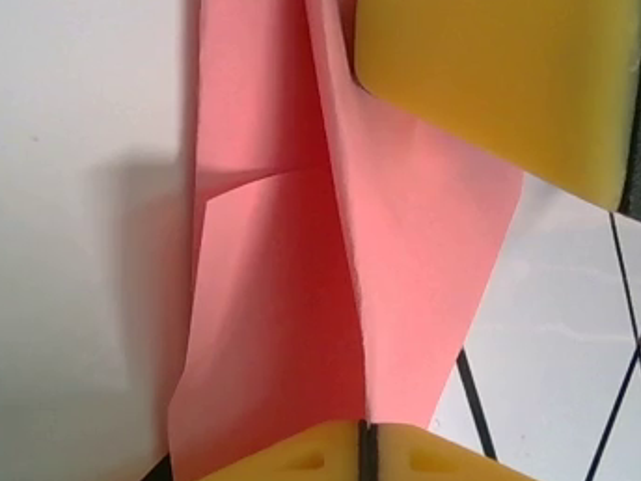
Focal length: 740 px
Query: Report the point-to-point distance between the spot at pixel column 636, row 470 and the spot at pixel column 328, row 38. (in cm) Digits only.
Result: 19.1
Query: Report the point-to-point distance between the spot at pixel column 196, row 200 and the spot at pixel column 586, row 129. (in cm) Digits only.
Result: 4.7
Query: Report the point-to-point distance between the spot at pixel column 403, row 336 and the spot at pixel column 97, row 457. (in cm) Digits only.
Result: 5.5
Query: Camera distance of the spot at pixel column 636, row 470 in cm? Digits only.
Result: 23.0
